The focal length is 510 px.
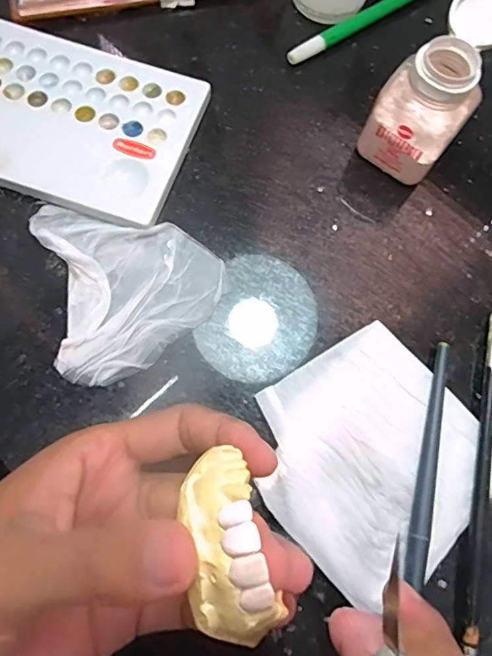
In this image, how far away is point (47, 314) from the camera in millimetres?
243

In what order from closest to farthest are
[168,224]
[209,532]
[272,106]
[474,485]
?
1. [209,532]
2. [474,485]
3. [168,224]
4. [272,106]

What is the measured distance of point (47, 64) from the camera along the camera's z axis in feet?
0.875

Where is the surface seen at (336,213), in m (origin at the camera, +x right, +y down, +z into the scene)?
(0.048, -0.061, 0.267)

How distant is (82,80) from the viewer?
0.267 meters

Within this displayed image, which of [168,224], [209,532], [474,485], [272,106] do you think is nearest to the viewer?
[209,532]

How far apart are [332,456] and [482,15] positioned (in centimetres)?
21.1

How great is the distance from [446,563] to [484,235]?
159 millimetres

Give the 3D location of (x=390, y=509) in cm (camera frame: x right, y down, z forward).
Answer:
(6.2, 7.6, 22.9)

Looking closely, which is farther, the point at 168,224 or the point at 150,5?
the point at 150,5

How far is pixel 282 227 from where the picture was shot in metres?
0.263

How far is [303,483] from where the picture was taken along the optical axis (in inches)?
8.95

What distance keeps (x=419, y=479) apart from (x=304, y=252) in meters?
0.117

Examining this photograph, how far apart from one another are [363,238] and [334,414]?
92 millimetres

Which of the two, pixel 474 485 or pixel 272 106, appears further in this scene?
pixel 272 106

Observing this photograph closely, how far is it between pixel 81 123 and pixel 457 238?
20.8cm

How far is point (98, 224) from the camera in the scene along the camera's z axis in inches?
9.92

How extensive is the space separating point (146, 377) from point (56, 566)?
104 millimetres

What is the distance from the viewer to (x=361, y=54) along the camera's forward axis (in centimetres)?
28.9

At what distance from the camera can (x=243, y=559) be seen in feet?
0.463

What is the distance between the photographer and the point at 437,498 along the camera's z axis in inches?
8.97

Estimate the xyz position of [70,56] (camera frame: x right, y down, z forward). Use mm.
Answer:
(-98, -152, 269)
